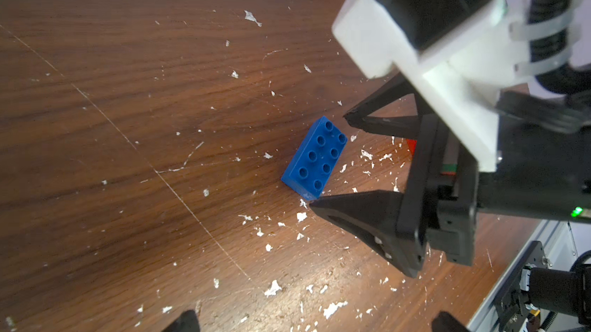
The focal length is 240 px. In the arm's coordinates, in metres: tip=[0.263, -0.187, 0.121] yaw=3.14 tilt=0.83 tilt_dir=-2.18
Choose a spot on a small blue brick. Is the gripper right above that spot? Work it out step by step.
Small blue brick: at (306, 176)
Spot straight below the gripper: (242, 266)
Error right in the image ~ 0.042 m
Error up in the image ~ 0.065 m
Image right, in the arm's axes = (cos(yaw), sin(yaw)) = (cos(3.14), sin(3.14)) = (-1.000, 0.002)
Image up, in the arm's axes = (-sin(yaw), cos(yaw)) = (-0.002, -1.000)
Move = error right * image right + error up * image up = 0.042 * (-1.000, 0.002) + 0.065 * (-0.002, -1.000) = (-0.042, -0.065) m
New position = tip + move = (0.263, -0.187) + (-0.042, -0.065) = (0.221, -0.252) m
Distance to move = sqrt((-0.042)**2 + (-0.065)**2) = 0.077 m
Lined up (within 0.02 m)? 0.077 >= 0.02, so no
